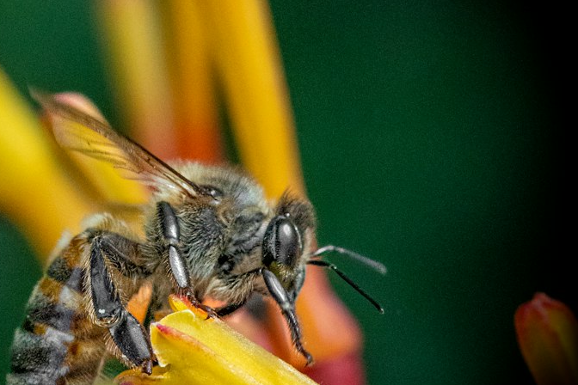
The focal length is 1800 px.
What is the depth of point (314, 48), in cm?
7.4
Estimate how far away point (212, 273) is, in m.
0.057
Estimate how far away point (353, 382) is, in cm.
6.1
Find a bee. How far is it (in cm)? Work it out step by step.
Position in the image: (159, 257)
Opposite edges: (7, 375), (291, 192)
Span in pixels = sqrt((291 - 7)^2 + (375 - 192)^2) = 338 px
Real span ≈ 1.1 cm
Depth = focal length * real span / span in pixels = 1800 * 1.1 / 338 = 5.9 cm
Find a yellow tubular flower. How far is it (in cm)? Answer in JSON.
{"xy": [264, 114], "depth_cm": 6.0}
